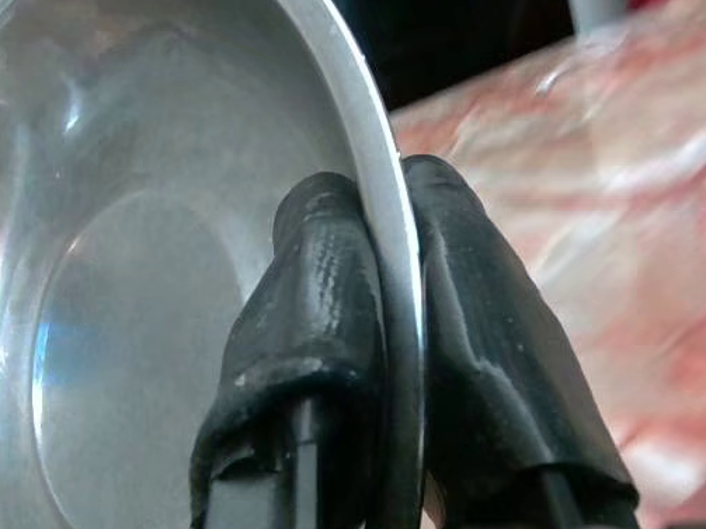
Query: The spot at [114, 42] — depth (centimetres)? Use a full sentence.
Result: The spot at [114, 42] lies at roughly 14.3 centimetres from the camera.
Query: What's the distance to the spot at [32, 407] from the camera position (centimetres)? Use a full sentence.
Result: The depth of the spot at [32, 407] is 16.2 centimetres.
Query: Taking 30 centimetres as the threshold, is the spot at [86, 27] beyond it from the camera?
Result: no
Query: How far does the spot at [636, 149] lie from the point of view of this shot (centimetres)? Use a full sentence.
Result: The spot at [636, 149] has a depth from the camera of 39.6 centimetres.
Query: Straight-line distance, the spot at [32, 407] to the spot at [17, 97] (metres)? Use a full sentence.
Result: The direct distance between the spot at [32, 407] and the spot at [17, 97] works out to 0.087 metres.
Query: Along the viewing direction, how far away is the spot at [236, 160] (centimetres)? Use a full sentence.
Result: The distance from the camera to the spot at [236, 160] is 12.7 centimetres.
